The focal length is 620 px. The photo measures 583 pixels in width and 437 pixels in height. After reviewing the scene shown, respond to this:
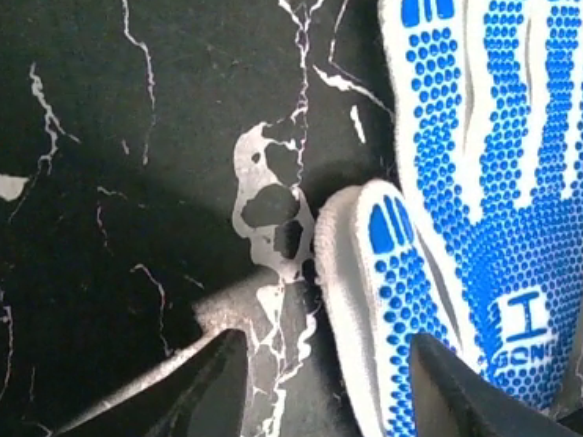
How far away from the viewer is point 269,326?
6.59 inches

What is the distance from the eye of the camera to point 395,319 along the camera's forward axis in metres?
0.16

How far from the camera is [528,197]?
0.682 ft

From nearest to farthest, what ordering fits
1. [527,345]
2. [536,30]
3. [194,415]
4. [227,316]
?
[194,415]
[227,316]
[536,30]
[527,345]

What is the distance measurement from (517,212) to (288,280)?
0.09m

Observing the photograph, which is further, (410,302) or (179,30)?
(410,302)

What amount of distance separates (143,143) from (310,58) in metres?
0.05

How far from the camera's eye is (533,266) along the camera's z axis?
219 millimetres

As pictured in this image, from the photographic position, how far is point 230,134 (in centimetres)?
15.0

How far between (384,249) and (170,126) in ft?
0.20

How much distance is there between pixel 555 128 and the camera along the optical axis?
209mm

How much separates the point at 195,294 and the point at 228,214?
21 millimetres

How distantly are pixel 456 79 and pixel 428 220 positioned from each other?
1.61 inches

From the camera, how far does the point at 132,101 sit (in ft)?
0.44

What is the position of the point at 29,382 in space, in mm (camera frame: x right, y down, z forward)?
(-55, 35, 131)

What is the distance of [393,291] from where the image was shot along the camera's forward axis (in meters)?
0.16

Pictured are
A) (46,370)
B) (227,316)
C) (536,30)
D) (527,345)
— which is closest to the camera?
(46,370)

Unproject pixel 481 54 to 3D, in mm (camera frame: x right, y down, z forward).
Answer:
(56, -48, 181)

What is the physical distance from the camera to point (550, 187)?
0.703ft

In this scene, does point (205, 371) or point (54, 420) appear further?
point (54, 420)

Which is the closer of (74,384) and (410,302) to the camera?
(74,384)

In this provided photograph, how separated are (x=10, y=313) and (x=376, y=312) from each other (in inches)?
3.38

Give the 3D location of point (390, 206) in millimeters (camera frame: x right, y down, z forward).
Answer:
(27, -3, 165)
